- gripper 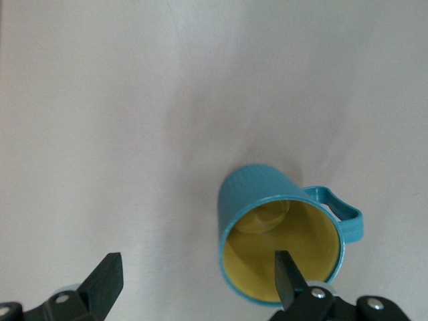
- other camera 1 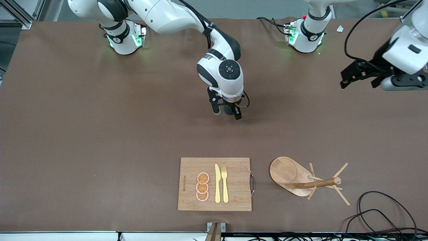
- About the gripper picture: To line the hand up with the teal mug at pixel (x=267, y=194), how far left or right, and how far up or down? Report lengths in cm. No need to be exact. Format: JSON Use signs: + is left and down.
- {"left_cm": -5, "down_cm": -4}
